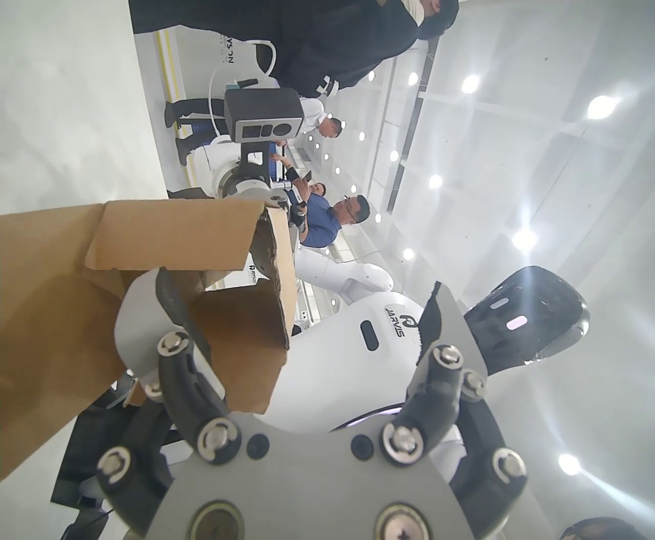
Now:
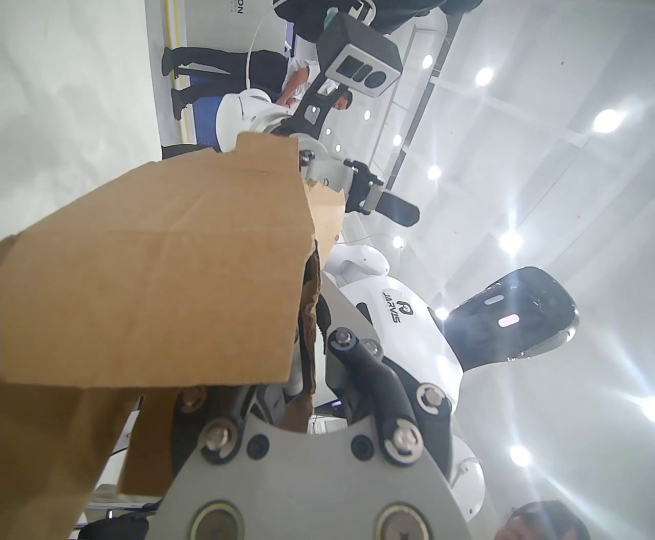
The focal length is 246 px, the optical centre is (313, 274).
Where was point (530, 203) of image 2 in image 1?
[538, 198]
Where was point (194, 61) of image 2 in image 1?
[193, 111]
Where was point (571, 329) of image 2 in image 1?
[583, 323]
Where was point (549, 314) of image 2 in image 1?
[557, 312]
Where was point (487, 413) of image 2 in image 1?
[528, 423]
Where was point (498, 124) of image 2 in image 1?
[491, 126]
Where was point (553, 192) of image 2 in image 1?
[559, 184]
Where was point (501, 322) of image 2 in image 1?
[509, 325]
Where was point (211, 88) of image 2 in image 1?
[210, 134]
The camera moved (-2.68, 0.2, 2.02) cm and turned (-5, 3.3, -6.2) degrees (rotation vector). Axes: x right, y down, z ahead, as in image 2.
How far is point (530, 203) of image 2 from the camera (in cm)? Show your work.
In image 1: (538, 198)
Lens distortion: too large to triangulate
Depth by eye ≈ 333.6 cm
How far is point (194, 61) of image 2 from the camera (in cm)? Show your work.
In image 1: (193, 111)
Lens distortion: too large to triangulate
Depth by eye ≈ 204.3 cm
